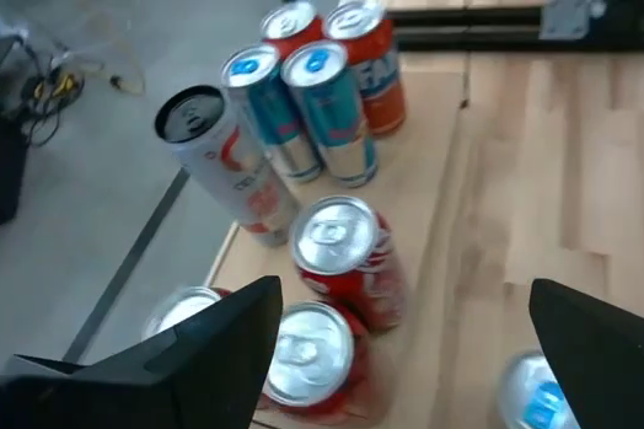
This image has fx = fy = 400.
[request] Scanning upward from the bottom edge of the image, which of the red can at column 291, row 30 or the Coca-Cola can at column 347, row 262 do you hit first?
[reply] the Coca-Cola can
[request] After exchanging the positions of the orange can at column 358, row 25 and the Coca-Cola can at column 347, row 262, would the camera see the Coca-Cola can at column 347, row 262 as the more distant of the two?
[reply] yes
[request] Subtracting the camera distance of the Coca-Cola can at column 347, row 262 from that of the red can at column 291, row 30, is the result negative or positive?
[reply] positive
